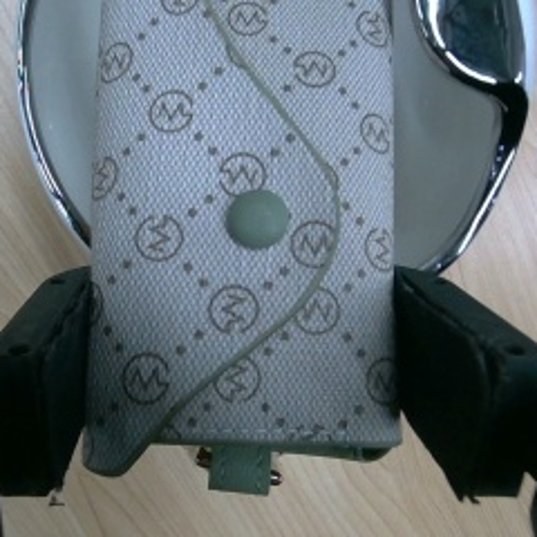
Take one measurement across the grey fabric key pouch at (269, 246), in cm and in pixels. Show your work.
Physical span ≈ 5.3 cm
Edges: (92, 246), (392, 246)
Span in the image = 392 − 92 = 300 px
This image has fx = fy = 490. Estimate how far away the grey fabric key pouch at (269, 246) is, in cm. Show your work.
Depth = focal length × physical span ÷ span in the image = 490 × 5.3 ÷ 300 = 8.7 cm
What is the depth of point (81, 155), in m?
0.130
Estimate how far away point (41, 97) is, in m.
0.125
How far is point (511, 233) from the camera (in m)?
0.265
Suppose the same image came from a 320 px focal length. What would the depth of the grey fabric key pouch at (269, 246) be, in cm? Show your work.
Depth = focal length × physical span ÷ span in the image = 320 × 5.3 ÷ 300 = 5.7 cm
